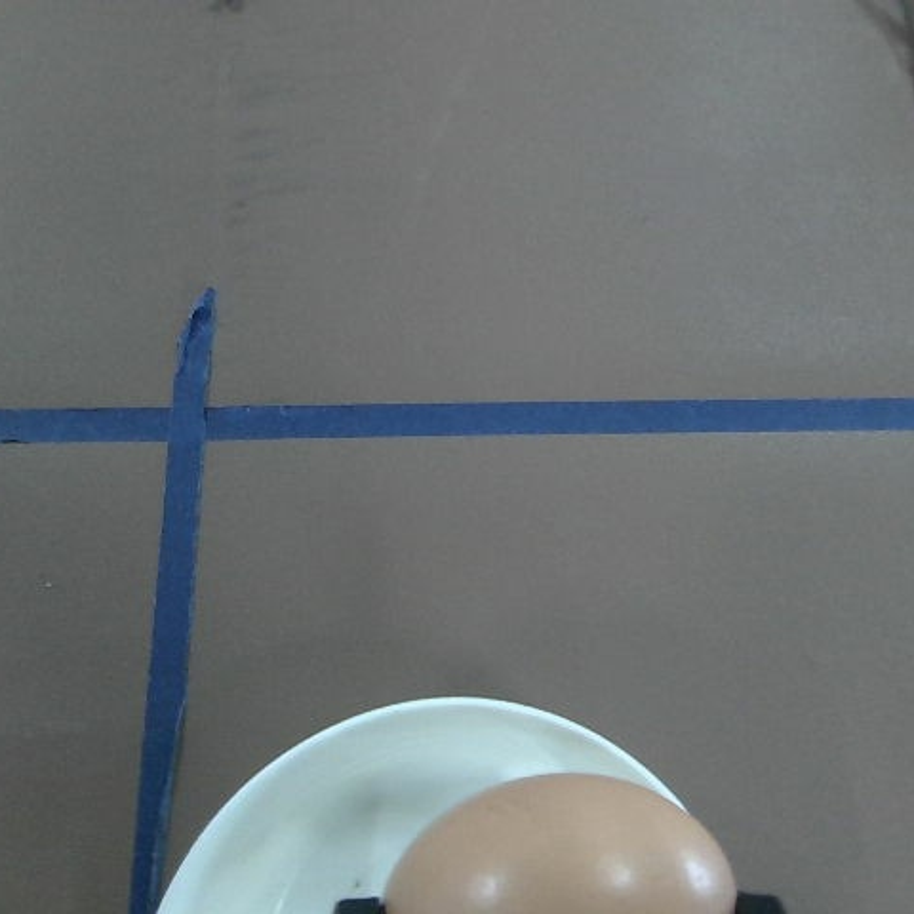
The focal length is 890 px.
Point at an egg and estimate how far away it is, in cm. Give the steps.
Pixel: (551, 842)
Endpoints: (412, 844), (716, 844)
Span in the image = 716 - 412 = 304 px
Actual span ≈ 5.4 cm
Depth = focal length * actual span / span in the image = 890 * 5.4 / 304 = 15.8 cm
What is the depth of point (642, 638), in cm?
23.8
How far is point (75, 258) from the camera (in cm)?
26.2
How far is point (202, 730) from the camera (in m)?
0.225
